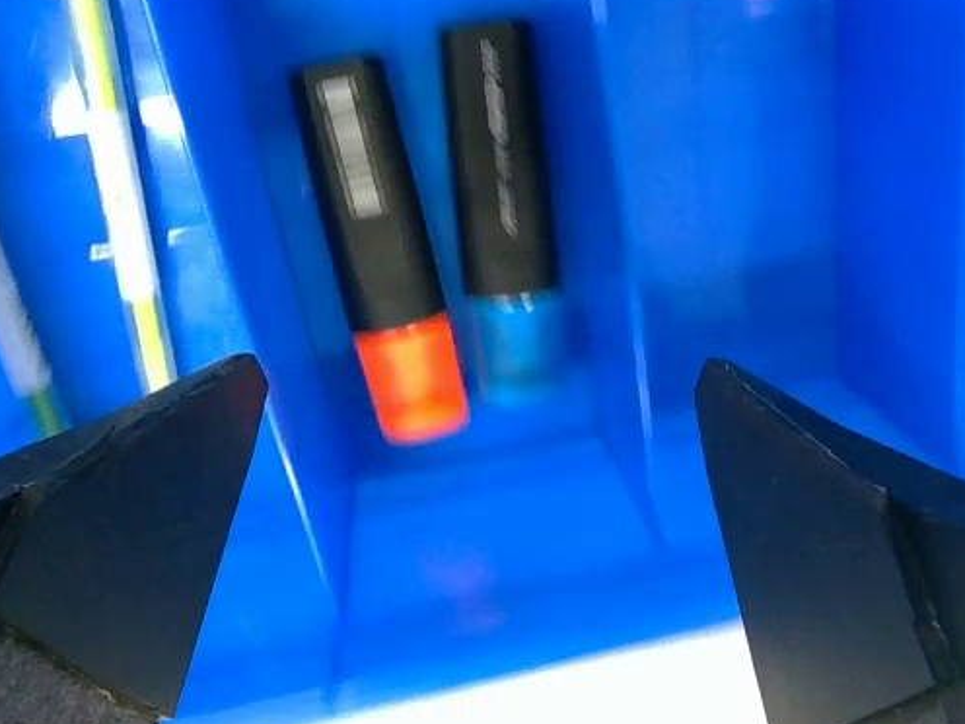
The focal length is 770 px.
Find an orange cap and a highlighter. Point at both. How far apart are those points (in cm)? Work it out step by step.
Orange cap: at (407, 361), depth ≈ 19.8 cm
Highlighter: at (347, 121), depth ≈ 19.0 cm
Difference in the image plane ≈ 6.2 cm
Depth difference = 19.8 - 19.0 = 0.8 cm
Straight-line distance = √(difference in the image plane² + depth difference²) = √(6.2² + 0.8²) = 6.3 cm
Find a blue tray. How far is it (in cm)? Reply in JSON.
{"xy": [823, 30], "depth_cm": 21.7}
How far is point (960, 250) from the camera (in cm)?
18.2
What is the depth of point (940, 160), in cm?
18.3
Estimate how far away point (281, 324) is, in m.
0.189
